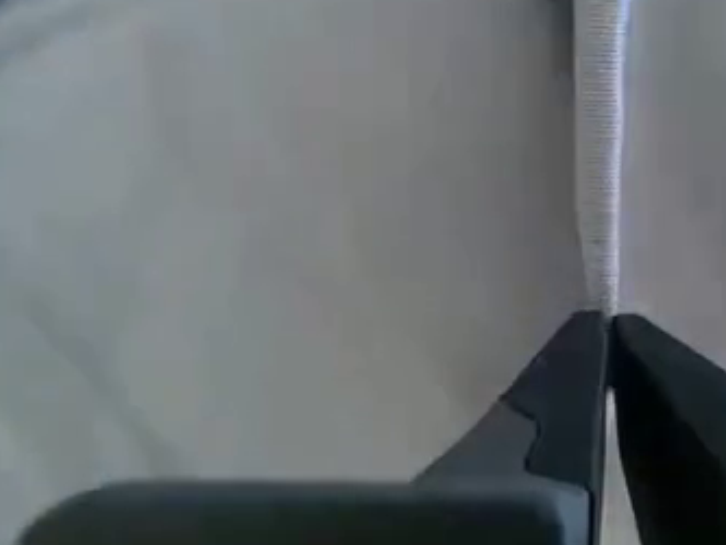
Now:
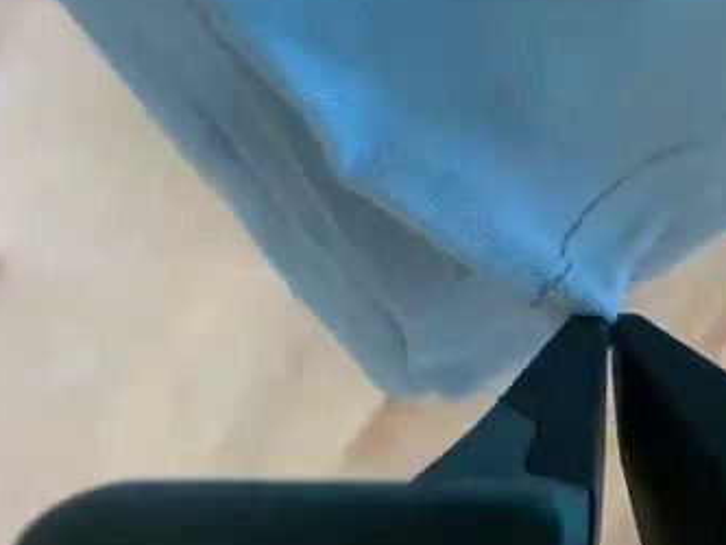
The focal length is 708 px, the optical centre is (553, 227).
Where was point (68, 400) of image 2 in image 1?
out of view
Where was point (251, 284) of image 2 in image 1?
out of view
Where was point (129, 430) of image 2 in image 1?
out of view
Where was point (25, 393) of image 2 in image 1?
out of view
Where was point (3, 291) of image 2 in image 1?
out of view
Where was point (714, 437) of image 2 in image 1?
on the gripper
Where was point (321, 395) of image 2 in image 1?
out of view
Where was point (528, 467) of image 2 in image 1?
on the gripper
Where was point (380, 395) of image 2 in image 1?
out of view
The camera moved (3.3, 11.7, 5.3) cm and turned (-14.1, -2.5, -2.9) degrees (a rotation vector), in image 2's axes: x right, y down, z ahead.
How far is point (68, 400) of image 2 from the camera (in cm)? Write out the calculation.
In image 1: out of view, so can't triangulate
Estimated depth ≈ 13.5 cm
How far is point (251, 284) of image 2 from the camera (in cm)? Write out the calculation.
In image 1: out of view, so can't triangulate
Estimated depth ≈ 13.4 cm
